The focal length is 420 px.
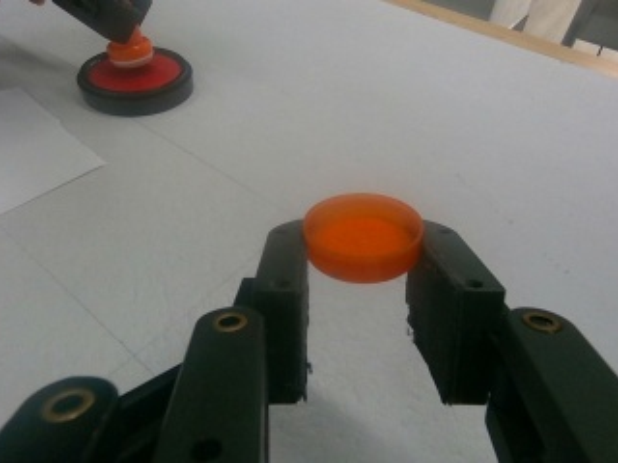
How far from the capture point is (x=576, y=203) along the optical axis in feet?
0.730

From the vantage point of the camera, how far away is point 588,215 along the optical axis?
8.53 inches

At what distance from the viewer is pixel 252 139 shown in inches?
9.65

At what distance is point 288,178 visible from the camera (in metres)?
0.224

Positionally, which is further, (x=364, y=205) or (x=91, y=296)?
(x=91, y=296)

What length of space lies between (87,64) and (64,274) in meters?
0.163

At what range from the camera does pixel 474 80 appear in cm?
31.4

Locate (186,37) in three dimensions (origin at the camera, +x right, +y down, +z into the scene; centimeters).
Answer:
(-9.7, -15.4, 33.4)

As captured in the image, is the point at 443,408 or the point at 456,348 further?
the point at 443,408

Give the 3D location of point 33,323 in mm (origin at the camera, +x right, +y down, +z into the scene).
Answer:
(-103, 34, 159)

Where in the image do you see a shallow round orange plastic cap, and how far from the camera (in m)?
(362, 236), 0.097 m

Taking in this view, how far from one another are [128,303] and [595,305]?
19.6cm

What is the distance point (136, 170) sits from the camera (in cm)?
22.2

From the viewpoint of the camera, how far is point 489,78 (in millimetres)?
317

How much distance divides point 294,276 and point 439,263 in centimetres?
2.8

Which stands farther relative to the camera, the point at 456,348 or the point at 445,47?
the point at 445,47

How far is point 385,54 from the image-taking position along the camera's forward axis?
0.334m

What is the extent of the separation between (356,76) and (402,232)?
23.9 centimetres
